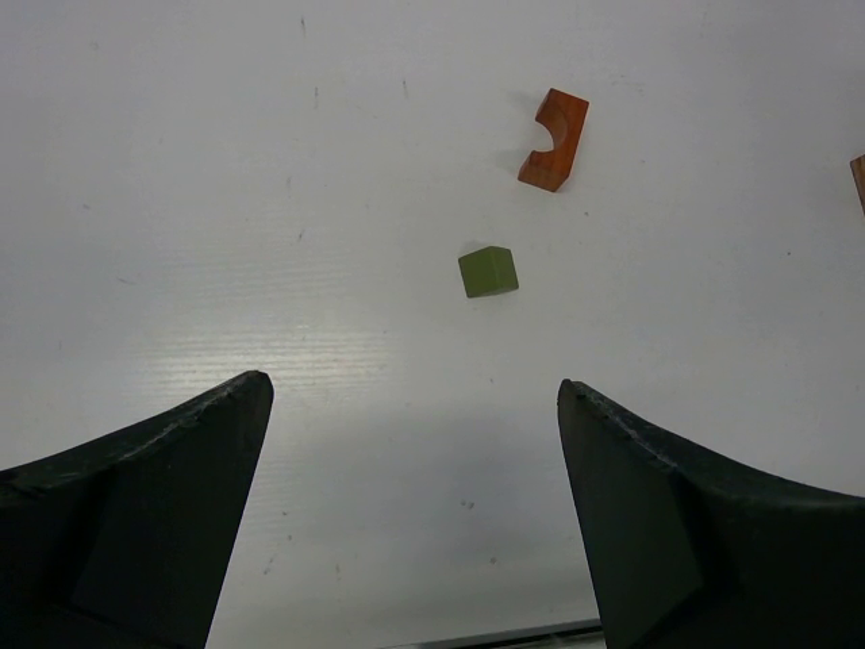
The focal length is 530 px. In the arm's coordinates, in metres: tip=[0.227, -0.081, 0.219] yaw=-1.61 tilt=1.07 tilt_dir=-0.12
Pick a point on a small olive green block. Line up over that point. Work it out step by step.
Small olive green block: pixel (487, 271)
Where the gripper would land: (379, 409)
Gap right in the picture ≈ 0.069 m
Gap up in the picture ≈ 0.092 m
Picture right, in the arm's axes = (cos(yaw), sin(yaw)) = (cos(-1.61), sin(-1.61)) = (-0.039, -0.999)
Picture up, in the arm's axes = (-sin(yaw), cos(yaw)) = (0.999, -0.039)
Move = gap right * picture right + gap up * picture up = 0.069 * (-0.039, -0.999) + 0.092 * (0.999, -0.039) = (0.089, -0.073) m
Target = tip + move = (0.227, -0.081) + (0.089, -0.073) = (0.316, -0.154) m
Distance to move = sqrt(0.089^2 + (-0.073)^2) = 0.115 m
Lined up to begin with (within 0.02 m)? 0.115 >= 0.02, so no
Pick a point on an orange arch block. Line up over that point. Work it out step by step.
Orange arch block: pixel (558, 137)
Where the gripper would land: (379, 409)
Gap right in the picture ≈ 0.122 m
Gap up in the picture ≈ 0.194 m
Picture right, in the arm's axes = (cos(yaw), sin(yaw)) = (cos(-1.61), sin(-1.61)) = (-0.039, -0.999)
Picture up, in the arm's axes = (-sin(yaw), cos(yaw)) = (0.999, -0.039)
Move = gap right * picture right + gap up * picture up = 0.122 * (-0.039, -0.999) + 0.194 * (0.999, -0.039) = (0.189, -0.129) m
Target = tip + move = (0.227, -0.081) + (0.189, -0.129) = (0.416, -0.210) m
Distance to move = sqrt(0.189^2 + (-0.129)^2) = 0.229 m
Lined up to begin with (within 0.02 m)? 0.229 >= 0.02, so no
